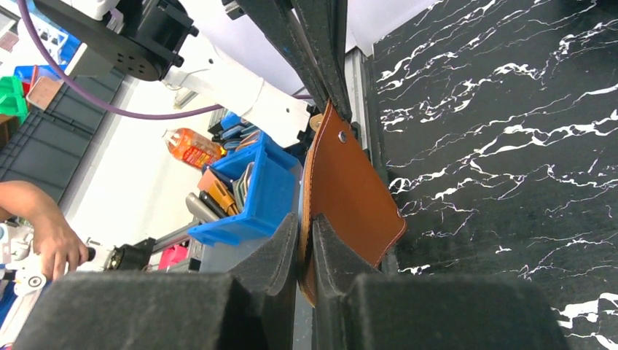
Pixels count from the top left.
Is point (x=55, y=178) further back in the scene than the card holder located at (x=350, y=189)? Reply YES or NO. YES
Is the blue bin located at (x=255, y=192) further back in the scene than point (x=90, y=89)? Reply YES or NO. NO
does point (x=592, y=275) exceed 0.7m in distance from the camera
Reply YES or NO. NO
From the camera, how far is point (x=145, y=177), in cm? 220cm
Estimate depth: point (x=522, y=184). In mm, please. 372mm
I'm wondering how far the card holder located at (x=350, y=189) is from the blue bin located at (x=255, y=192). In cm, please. 41cm
